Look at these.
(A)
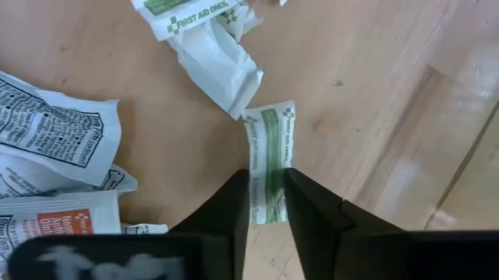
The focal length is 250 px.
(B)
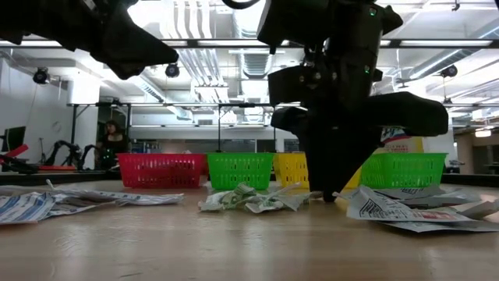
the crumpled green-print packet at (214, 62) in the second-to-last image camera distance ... 8.3 cm
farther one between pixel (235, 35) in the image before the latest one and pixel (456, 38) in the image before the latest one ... Pixel (456, 38) in the image before the latest one
